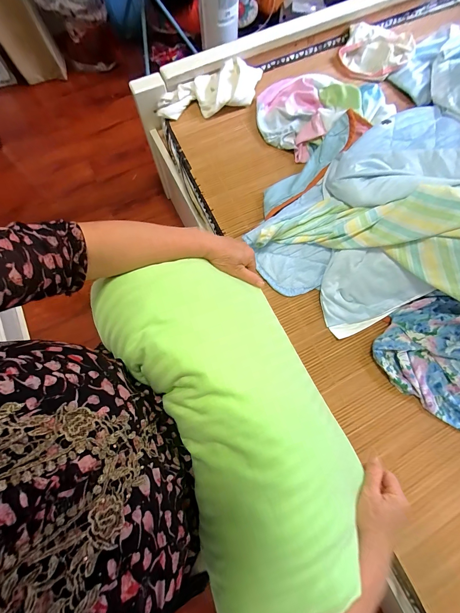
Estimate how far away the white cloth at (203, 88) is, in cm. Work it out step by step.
Edges: (163, 118), (262, 69)
Physical size ≈ 32.3 cm
Size in pixels = √((262 − 163)² + (118 − 69)²) = 110 px
Focal length ≈ 270 px
Depth = focal length × physical size ÷ size in pixels = 270 × 32.3 ÷ 110 = 79.3 cm
